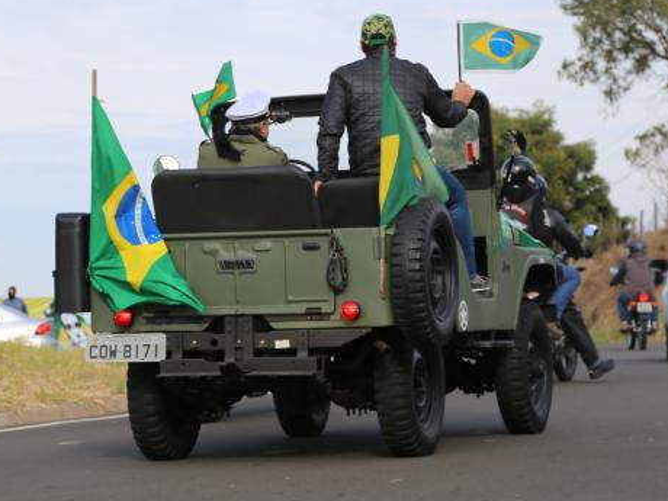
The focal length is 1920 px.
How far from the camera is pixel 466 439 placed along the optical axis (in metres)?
12.6

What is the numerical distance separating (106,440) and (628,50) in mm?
42156

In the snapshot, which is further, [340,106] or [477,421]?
[477,421]

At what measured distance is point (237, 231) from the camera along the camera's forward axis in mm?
10822

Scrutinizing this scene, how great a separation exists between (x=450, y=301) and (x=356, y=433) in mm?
2805

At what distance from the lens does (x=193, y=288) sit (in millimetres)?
10865

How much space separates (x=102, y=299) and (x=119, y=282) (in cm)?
20

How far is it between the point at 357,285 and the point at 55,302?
6.14 feet

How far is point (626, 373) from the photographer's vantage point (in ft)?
70.4

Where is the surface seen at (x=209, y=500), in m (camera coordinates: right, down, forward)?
(-0.59, 1.19, 9.17)

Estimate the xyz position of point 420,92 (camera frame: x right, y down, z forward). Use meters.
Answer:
(0.52, -0.94, 11.43)

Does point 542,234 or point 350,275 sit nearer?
point 350,275

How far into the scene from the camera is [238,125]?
37.7 feet

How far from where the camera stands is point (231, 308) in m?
10.8

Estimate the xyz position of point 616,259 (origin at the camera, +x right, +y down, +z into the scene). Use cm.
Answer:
(856, 26, 5828)

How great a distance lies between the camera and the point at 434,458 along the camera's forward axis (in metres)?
11.1

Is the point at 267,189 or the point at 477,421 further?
the point at 477,421

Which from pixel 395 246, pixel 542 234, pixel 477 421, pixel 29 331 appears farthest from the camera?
pixel 29 331

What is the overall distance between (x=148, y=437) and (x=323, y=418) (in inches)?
96.3

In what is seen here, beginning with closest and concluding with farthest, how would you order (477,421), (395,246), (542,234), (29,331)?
(395,246)
(477,421)
(542,234)
(29,331)

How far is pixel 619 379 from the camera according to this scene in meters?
20.0

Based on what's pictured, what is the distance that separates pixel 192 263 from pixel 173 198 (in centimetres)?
40

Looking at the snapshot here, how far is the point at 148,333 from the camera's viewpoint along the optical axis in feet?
35.5
